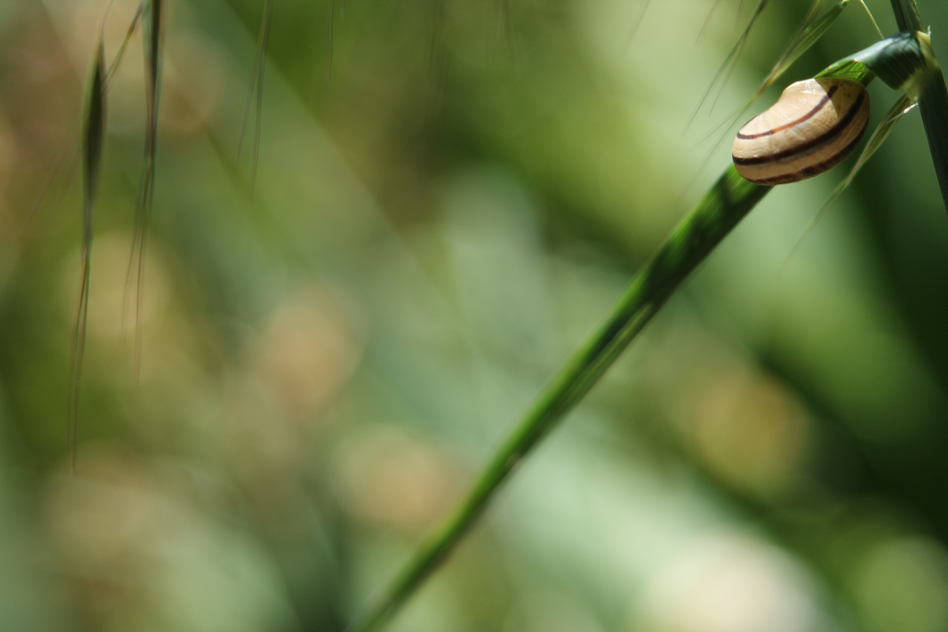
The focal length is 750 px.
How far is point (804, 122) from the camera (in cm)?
8.8
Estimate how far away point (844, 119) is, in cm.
8.6
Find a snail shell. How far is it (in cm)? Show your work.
Position in the image: (803, 132)
Edges: (737, 170), (868, 93)
Apparent span = √((868 − 737)² + (170 − 93)²) = 152 px
True span ≈ 1.7 cm
Depth = focal length × true span ÷ apparent span = 750 × 1.7 ÷ 152 = 8.4 cm
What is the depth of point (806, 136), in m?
0.087
